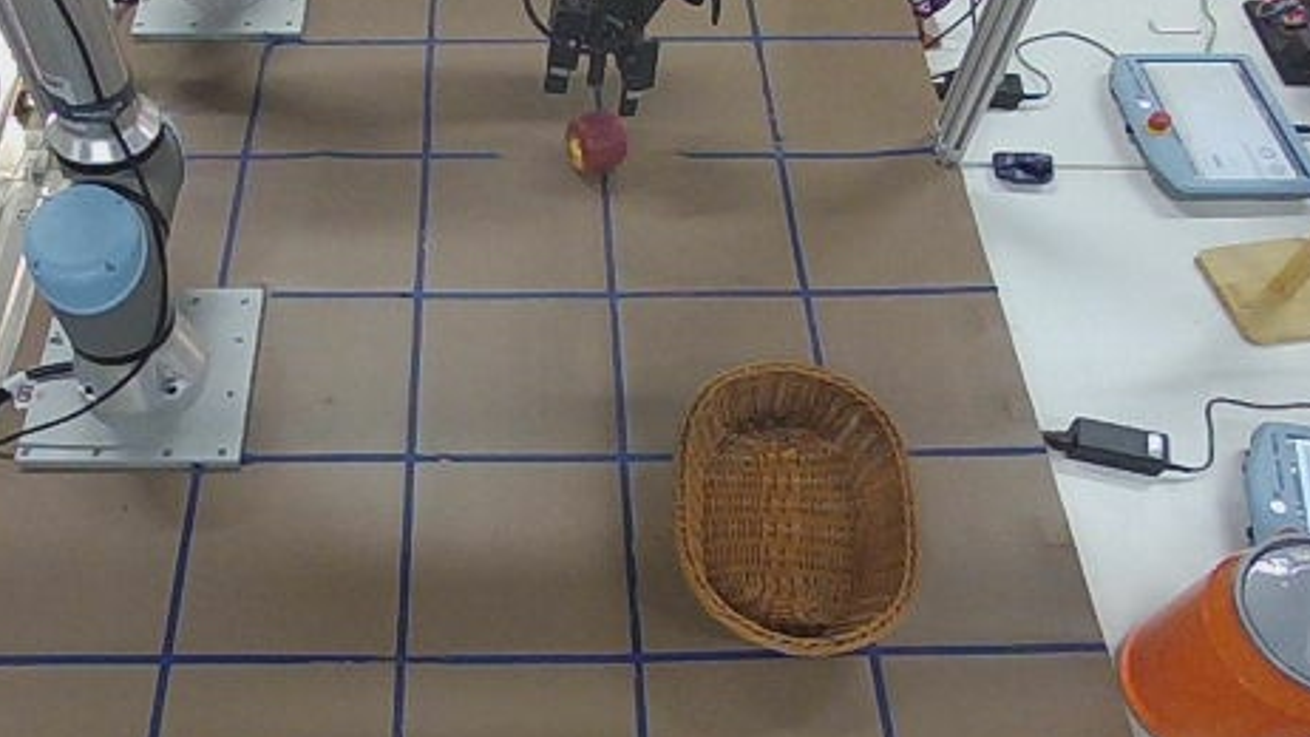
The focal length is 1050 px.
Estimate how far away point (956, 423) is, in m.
1.198
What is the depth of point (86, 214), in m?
1.039
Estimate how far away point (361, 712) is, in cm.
103.5
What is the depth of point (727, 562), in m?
1.094
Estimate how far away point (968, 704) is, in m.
1.033
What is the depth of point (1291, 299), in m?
1.367
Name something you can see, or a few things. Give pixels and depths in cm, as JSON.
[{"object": "red yellow apple", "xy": [594, 140], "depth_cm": 134.3}, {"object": "wooden stand", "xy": [1288, 290], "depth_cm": 136.6}, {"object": "orange bucket with lid", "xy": [1288, 650], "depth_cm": 91.9}, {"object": "black power adapter", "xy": [1084, 437], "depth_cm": 126.3}, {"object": "woven wicker basket", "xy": [798, 508], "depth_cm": 112.6}]
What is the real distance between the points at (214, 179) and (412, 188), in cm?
26.5
